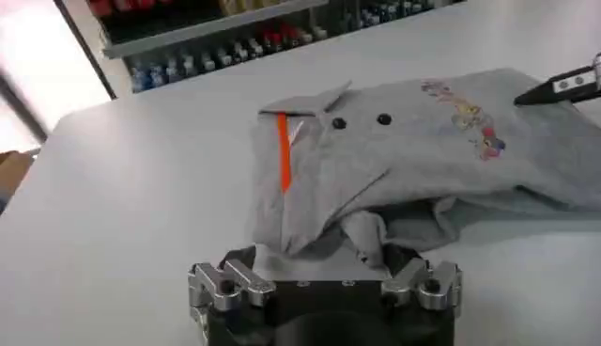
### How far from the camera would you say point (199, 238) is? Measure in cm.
26.5 cm.

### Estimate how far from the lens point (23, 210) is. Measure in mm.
Its depth is about 335 mm.

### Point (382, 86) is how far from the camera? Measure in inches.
Its depth is about 13.8 in.

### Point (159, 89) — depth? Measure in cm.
Close to 53.9 cm.

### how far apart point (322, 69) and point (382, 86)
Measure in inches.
Looks like 6.8 in.

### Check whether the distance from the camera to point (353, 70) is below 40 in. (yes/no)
yes

